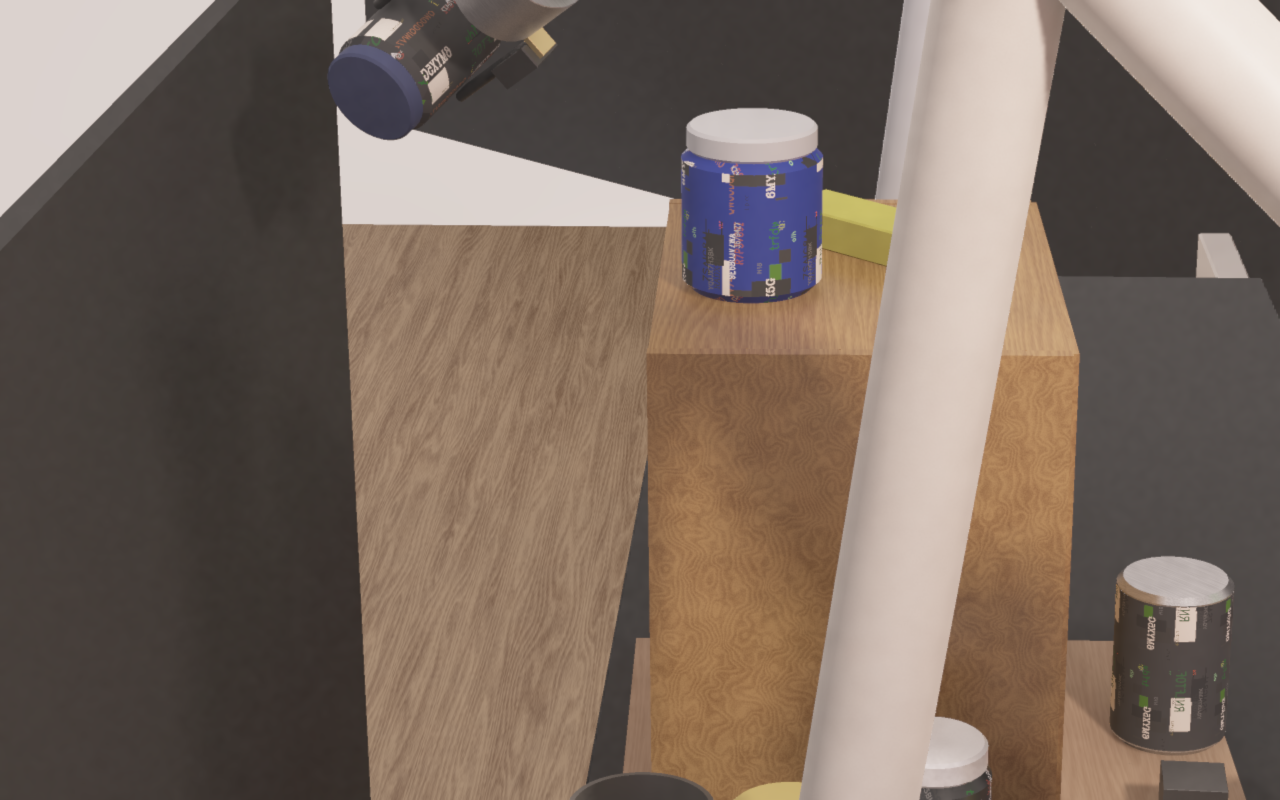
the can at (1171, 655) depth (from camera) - 1.80 meters
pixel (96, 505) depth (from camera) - 1.91 meters
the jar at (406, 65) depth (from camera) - 2.07 meters
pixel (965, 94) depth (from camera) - 1.23 meters
